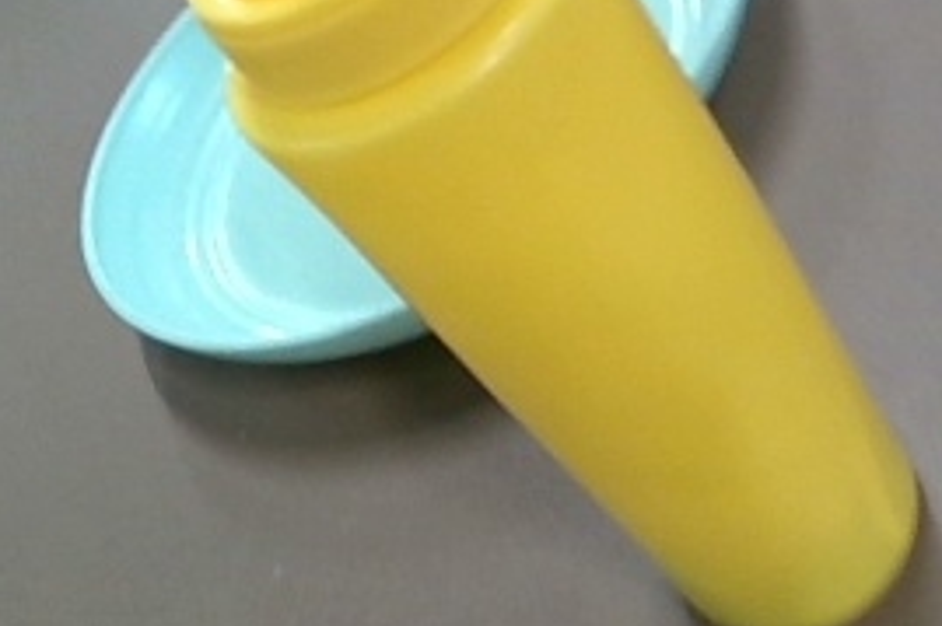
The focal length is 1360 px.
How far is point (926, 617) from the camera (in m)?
0.226
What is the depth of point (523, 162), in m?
0.147
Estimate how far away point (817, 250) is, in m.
0.287
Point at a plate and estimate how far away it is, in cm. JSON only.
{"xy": [211, 253], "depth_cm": 35.8}
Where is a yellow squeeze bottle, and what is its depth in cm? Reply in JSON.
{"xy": [449, 61], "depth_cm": 13.9}
